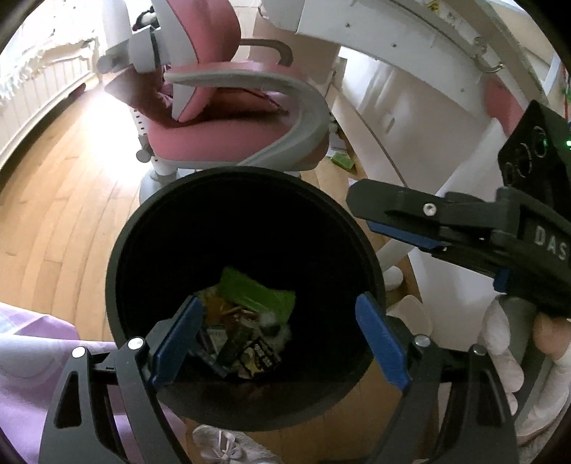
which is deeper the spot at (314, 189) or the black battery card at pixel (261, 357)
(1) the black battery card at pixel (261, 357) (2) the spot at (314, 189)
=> (1) the black battery card at pixel (261, 357)
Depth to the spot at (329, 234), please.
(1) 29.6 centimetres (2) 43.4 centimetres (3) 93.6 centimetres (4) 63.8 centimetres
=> (1) 29.6 centimetres
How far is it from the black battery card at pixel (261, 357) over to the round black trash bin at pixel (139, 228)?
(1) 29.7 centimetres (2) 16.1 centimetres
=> (1) 29.7 centimetres
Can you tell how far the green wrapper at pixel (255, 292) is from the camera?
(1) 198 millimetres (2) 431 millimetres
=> (2) 431 millimetres
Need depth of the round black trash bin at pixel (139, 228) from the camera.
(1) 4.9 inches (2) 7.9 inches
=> (2) 7.9 inches
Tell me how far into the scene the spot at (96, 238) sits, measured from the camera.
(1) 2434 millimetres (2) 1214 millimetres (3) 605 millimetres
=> (3) 605 millimetres
